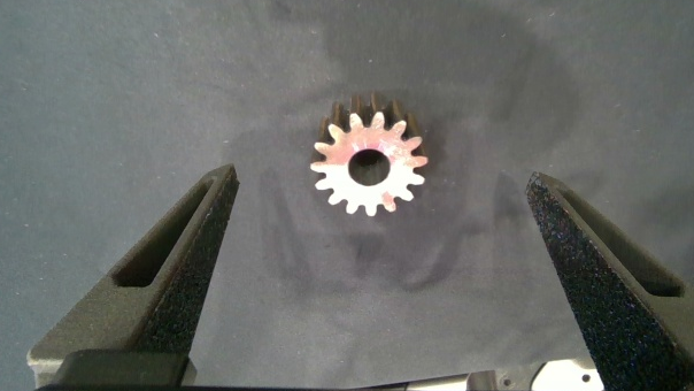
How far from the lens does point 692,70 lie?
138mm

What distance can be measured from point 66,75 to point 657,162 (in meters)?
0.25

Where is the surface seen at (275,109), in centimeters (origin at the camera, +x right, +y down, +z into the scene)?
(-2.9, -3.4, 14.9)

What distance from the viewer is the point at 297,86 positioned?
144mm

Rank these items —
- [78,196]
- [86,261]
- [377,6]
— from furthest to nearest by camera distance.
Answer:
[86,261] > [78,196] > [377,6]

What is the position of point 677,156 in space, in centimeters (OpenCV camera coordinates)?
(14.2, -1.7, 15.7)

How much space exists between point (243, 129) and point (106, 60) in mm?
55

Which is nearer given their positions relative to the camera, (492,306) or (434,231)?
(434,231)

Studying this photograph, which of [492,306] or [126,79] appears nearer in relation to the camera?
[126,79]

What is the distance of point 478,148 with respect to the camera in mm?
156

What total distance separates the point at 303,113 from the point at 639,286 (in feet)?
0.39

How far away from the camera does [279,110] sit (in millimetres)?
149

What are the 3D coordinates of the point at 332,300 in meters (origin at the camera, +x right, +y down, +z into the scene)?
(-0.008, 0.058, 0.206)

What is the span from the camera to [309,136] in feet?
0.51

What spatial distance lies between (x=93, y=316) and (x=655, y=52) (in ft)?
0.62

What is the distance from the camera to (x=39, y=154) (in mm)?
161

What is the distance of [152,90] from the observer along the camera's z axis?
0.14 m

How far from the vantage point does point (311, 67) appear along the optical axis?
0.459ft

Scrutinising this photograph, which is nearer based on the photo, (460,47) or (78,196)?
(460,47)

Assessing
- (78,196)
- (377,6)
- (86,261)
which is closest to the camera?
(377,6)

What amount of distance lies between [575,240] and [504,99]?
69 millimetres

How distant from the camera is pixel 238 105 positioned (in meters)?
0.15

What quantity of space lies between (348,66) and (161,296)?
0.333 ft
